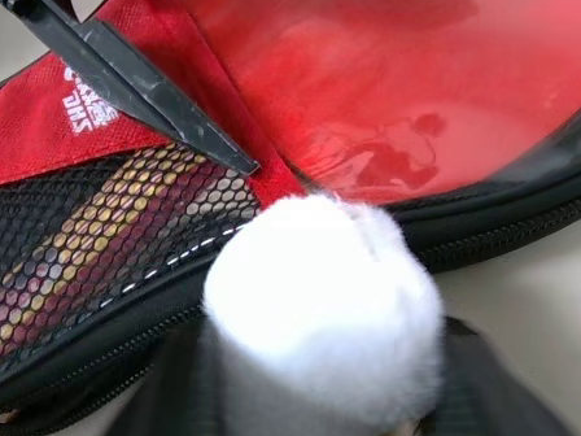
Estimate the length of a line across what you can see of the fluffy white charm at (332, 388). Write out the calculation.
Actual size: about 3.2 cm
Endpoints: (223, 382), (436, 395)
Size in pixels = sqrt((436 - 223)^2 + (395 - 382)^2) = 213 px
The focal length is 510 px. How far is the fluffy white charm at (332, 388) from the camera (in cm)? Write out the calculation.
Distance from the camera = focal length * actual size / size in pixels = 510 * 3.2 / 213 = 7.7 cm
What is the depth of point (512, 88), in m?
0.127
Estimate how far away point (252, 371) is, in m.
0.076
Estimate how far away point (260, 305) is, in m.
0.076
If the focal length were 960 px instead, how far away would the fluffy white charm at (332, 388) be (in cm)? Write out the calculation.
Distance from the camera = focal length * actual size / size in pixels = 960 * 3.2 / 213 = 14.4 cm
